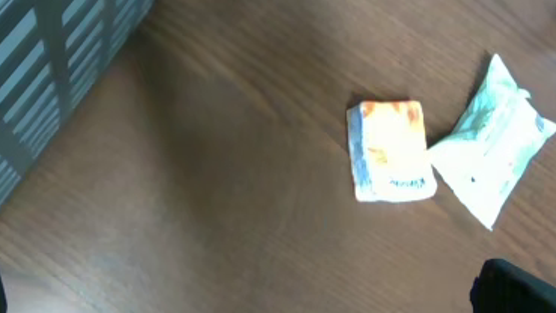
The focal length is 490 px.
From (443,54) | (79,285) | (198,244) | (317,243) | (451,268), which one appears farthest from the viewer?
(443,54)

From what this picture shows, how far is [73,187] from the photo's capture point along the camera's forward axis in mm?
327

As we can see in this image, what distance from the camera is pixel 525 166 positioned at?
1.318 ft

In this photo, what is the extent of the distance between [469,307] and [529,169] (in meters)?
0.13

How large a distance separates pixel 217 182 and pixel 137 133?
6.8 cm

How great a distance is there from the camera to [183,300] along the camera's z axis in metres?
0.34

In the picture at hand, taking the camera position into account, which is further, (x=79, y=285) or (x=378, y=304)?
(x=378, y=304)

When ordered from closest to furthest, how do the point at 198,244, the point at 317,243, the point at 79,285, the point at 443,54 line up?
the point at 79,285 < the point at 198,244 < the point at 317,243 < the point at 443,54

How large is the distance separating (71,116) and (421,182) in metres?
0.26

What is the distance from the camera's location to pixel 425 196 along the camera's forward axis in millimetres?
373

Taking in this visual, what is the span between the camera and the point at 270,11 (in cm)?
40.0

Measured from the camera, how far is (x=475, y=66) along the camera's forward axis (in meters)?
0.45

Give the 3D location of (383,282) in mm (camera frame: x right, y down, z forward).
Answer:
(77, 93, 380)

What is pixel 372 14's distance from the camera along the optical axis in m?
0.43

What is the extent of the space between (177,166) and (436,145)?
0.20 m

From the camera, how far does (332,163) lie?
1.271 ft

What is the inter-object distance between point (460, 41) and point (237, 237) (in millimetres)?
269

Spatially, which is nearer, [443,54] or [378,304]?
[378,304]

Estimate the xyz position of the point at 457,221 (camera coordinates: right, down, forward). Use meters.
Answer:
(0.141, 0.051, 0.408)

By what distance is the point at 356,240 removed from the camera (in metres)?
0.38

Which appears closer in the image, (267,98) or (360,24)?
(267,98)

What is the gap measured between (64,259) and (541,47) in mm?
454

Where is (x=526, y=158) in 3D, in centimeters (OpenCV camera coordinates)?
(19.4, 0.1, 40.2)
